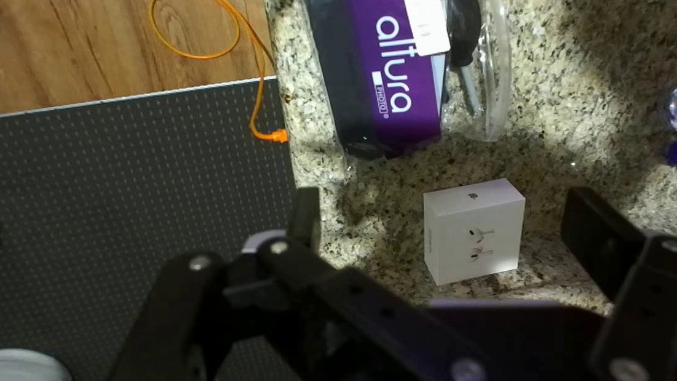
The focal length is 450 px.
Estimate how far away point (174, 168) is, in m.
1.34
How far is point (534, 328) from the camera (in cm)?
8.9
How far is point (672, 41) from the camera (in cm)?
47.9
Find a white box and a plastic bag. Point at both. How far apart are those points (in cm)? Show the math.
White box: pixel (473, 212), depth ≈ 47.4 cm
Plastic bag: pixel (404, 103), depth ≈ 38.4 cm
Offset across the image ≈ 13.1 cm
Depth offset = 47.4 − 38.4 = 9.0 cm
Distance = √(offset across the image² + depth offset²) = √(13.1² + 9.0²) = 15.9 cm
